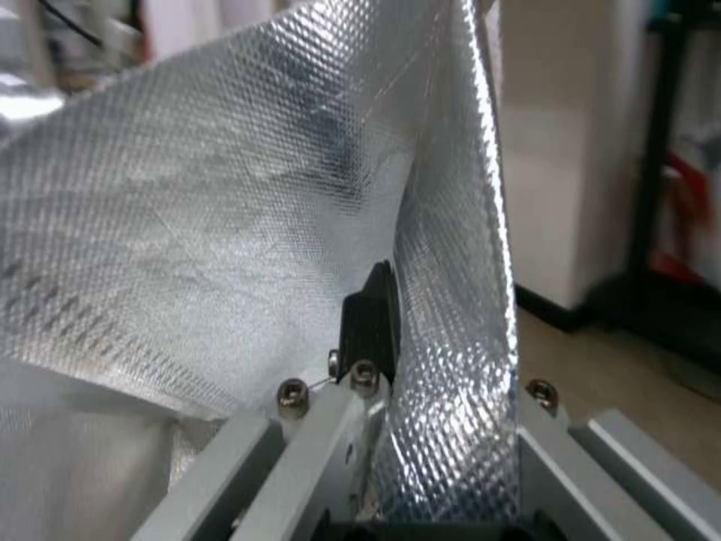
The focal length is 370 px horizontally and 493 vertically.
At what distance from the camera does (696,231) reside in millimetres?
850

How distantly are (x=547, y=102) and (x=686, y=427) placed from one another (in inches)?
23.16

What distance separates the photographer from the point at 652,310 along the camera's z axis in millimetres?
862

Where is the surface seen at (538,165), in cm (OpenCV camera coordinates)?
(44.7, -20.7, 93.9)

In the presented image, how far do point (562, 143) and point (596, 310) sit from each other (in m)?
0.34

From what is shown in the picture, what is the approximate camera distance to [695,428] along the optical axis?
0.69 m

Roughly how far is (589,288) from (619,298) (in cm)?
8.4

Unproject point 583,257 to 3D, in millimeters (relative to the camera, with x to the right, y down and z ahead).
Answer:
(571, -31, 956)

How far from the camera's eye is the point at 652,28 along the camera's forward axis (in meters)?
0.83

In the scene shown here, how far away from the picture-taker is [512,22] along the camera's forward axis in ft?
3.04

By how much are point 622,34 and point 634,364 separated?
0.56 m

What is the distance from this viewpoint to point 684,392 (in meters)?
0.76

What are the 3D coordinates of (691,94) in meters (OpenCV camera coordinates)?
(0.732, -0.302, 0.821)

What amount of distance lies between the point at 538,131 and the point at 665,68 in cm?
25.7

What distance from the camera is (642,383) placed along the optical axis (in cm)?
78.8

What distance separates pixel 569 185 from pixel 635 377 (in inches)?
13.88

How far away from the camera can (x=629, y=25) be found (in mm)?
833

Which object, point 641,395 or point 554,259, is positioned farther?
point 554,259

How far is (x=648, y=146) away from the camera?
826 mm

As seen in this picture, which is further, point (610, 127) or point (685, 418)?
point (610, 127)
